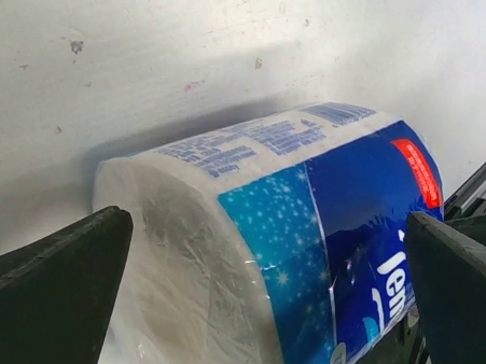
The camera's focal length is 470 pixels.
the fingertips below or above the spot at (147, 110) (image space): Below.
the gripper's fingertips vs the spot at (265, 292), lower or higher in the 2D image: Higher.
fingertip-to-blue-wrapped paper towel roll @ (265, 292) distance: 29 mm.
